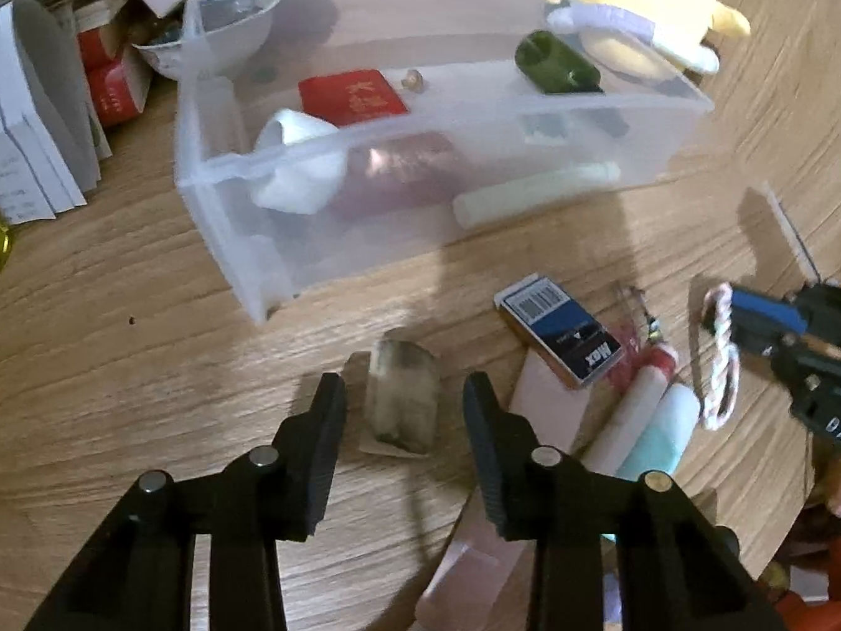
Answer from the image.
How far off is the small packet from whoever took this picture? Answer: It's 12.0 centimetres away.
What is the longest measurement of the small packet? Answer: 4.0 centimetres end to end.
